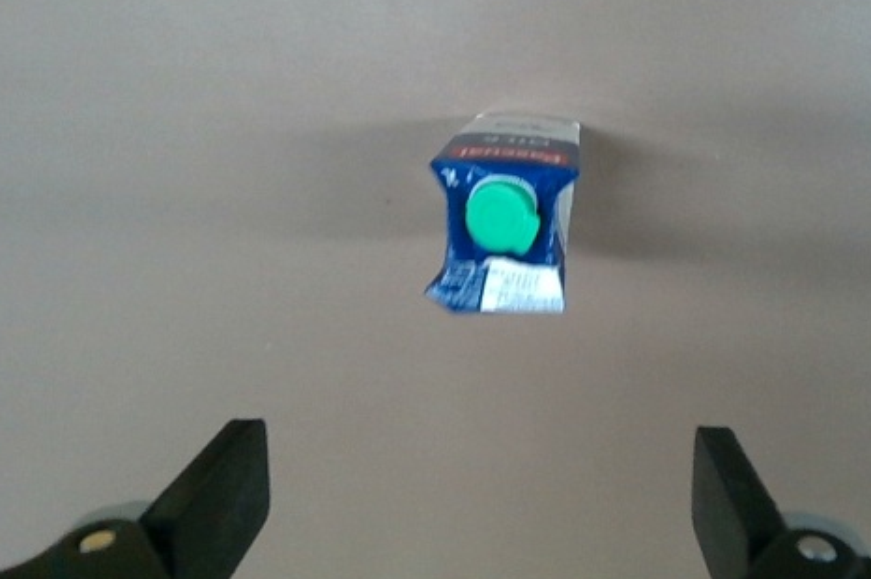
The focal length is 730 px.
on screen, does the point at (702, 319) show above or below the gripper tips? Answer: The point at (702, 319) appears above the gripper tips in the image.
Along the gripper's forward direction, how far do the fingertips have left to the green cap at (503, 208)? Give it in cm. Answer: Still 17.1 cm.
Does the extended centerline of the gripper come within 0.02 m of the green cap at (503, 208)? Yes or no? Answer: no
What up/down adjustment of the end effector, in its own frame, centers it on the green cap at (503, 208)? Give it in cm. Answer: The gripper should go 4.0 cm up.
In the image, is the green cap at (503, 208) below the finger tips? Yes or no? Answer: No.
